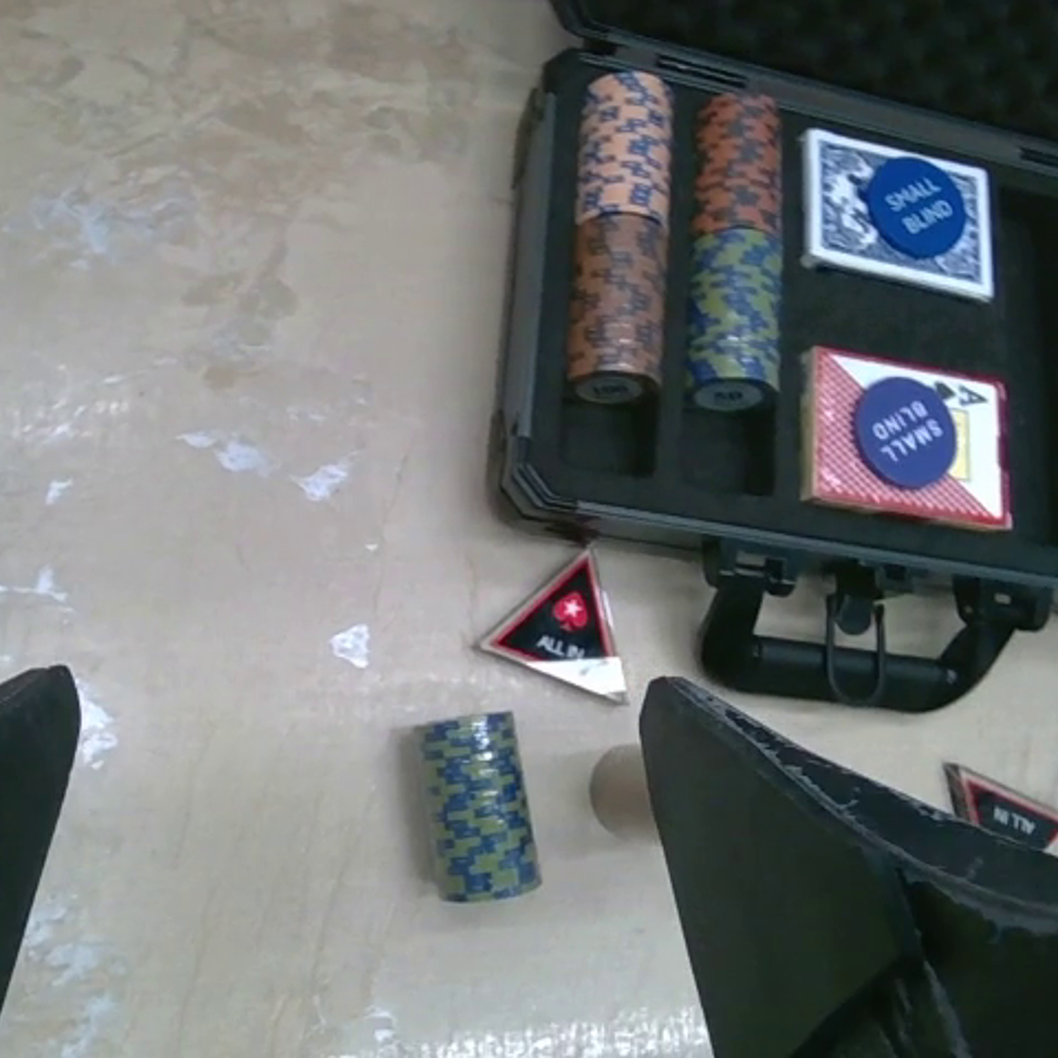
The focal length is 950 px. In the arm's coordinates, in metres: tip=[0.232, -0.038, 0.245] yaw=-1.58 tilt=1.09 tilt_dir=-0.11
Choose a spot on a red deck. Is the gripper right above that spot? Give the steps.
Red deck: pixel (840, 468)
Where the gripper would land: (268, 738)
Error right in the picture: about 0.221 m
Error up in the picture: about 0.107 m
Picture right, in the arm's axes = (cos(yaw), sin(yaw)) = (cos(-1.58), sin(-1.58)) = (-0.009, -1.000)
Picture up, in the arm's axes = (-sin(yaw), cos(yaw)) = (1.000, -0.009)
Move = error right * picture right + error up * picture up = 0.221 * (-0.009, -1.000) + 0.107 * (1.000, -0.009) = (0.105, -0.222) m
Target = tip + move = (0.232, -0.038) + (0.105, -0.222) = (0.337, -0.260) m
Length of the move = sqrt(0.105^2 + (-0.222)^2) = 0.246 m
Lined up (within 0.02 m)? 0.246 >= 0.02, so no
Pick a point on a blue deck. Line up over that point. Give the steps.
Blue deck: pixel (840, 217)
Where the gripper would land: (268, 738)
Error right in the picture: about 0.235 m
Error up in the picture: about 0.223 m
Picture right, in the arm's axes = (cos(yaw), sin(yaw)) = (cos(-1.58), sin(-1.58)) = (-0.009, -1.000)
Picture up, in the arm's axes = (-sin(yaw), cos(yaw)) = (1.000, -0.009)
Move = error right * picture right + error up * picture up = 0.235 * (-0.009, -1.000) + 0.223 * (1.000, -0.009) = (0.221, -0.237) m
Target = tip + move = (0.232, -0.038) + (0.221, -0.237) = (0.453, -0.275) m
Length of the move = sqrt(0.221^2 + (-0.237)^2) = 0.324 m
Already lined up (within 0.02 m)? 0.324 >= 0.02, so no
